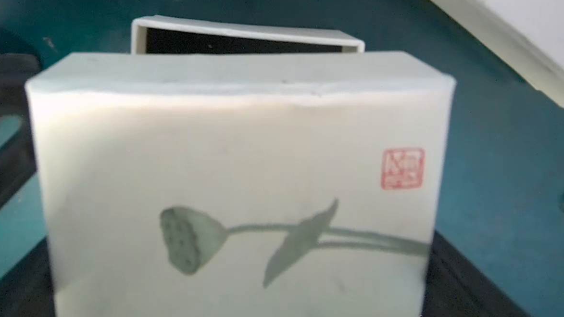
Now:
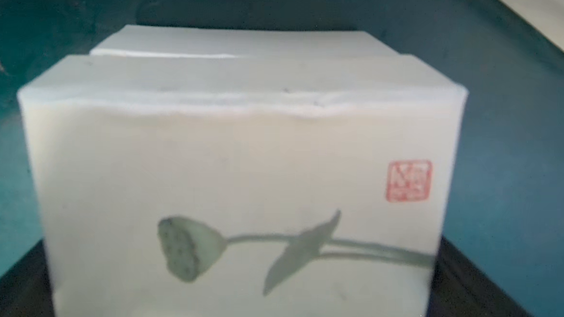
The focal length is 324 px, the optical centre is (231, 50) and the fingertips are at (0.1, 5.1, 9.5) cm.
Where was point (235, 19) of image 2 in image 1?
[239, 17]
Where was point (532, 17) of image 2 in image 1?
[468, 25]
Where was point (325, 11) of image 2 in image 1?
[309, 14]
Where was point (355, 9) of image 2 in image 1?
[332, 14]
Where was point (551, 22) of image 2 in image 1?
[481, 29]
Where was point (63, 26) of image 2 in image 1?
[104, 15]
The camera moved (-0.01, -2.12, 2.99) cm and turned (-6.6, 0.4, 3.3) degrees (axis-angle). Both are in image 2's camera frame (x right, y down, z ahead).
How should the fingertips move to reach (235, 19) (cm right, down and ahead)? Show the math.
In image 1: (239, 17)
Lens distortion: small
With the camera's turn undone = (239, 17) rotated by (6.6, -0.4, -3.3) degrees = (234, -22)
Parallax in y = -22 - 19 = -41 px
Pixels from centre = -22 - 50 = -72 px
Depth = (focal length × move down - pixels from centre × move ahead) / parallax = (324 × (-2.12) - (-72) × 2.99) / (-41) = (-686.88 - (-215.28)) / (-41) = -471.6 / (-41) = 11.5 cm
Right of the camera = (x - centre x) × depth / focal length = (235 - 231) × 11.5 / 324 = 0.1 cm
Down from the camera = (y - centre y) × depth / focal length = (19 - 50) × 11.5 / 324 = -1.1 cm
Offset = (right, down, depth) - fingertips = (0.1, -1.1, 11.5) - (0.1, 5.1, 9.5) = (0.0, -6.2, 2.0) cm
Between the fingers? no
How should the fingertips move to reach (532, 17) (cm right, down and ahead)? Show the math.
In image 1: (468, 25)
Lens distortion: small
With the camera's turn undone = (468, 25) rotated by (6.6, -0.4, -3.3) degrees = (466, -27)
Parallax in x = 466 - 532 = -66 px
Pixels from centre = 466 - 231 = 235 px
Depth = (focal length × move right - pixels from centre × move ahead) / parallax = (324 × (-0.01) - 235 × 2.99) / (-66) = (-3.24 - 702.65) / (-66) = -705.89 / (-66) = 10.7 cm
Right of the camera = (x - centre x) × depth / focal length = (532 - 231) × 10.7 / 324 = 9.9 cm
Down from the camera = (y - centre y) × depth / focal length = (17 - 50) × 10.7 / 324 = -1.1 cm
Offset = (right, down, depth) - fingertips = (9.9, -1.1, 10.7) - (0.1, 5.1, 9.5) = (9.8, -6.2, 1.2) cm
Between the fingers? no
